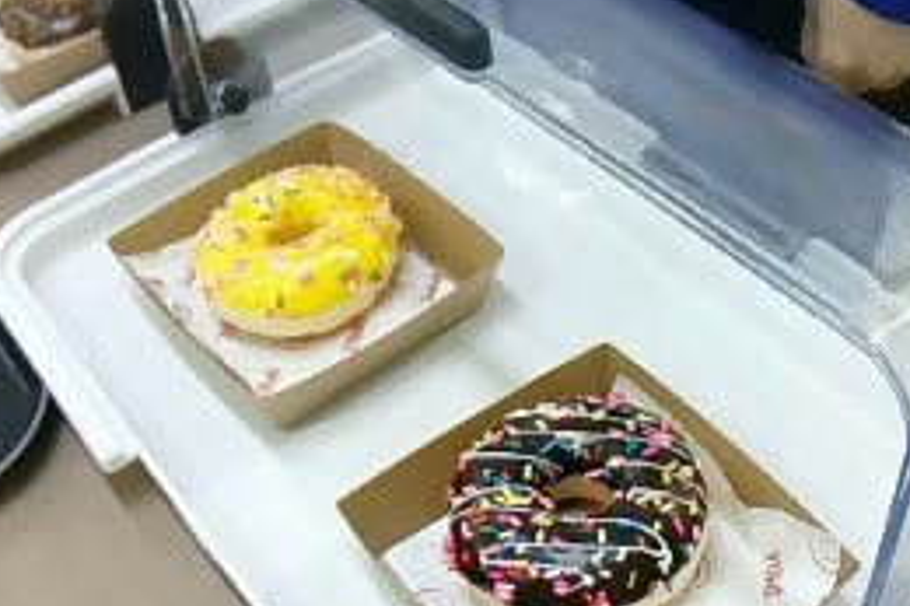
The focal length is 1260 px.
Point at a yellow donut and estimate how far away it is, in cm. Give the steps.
Pixel: (302, 246)
Opposite edges: (207, 298), (389, 207)
Apparent span = √((389 - 207)² + (298 - 207)²) = 203 px
Physical span ≈ 9.0 cm
Depth = focal length · physical span / apparent span = 1260 · 9.0 / 203 = 55.9 cm
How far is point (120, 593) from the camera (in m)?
0.482
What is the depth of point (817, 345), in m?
0.529
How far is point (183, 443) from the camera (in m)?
0.523
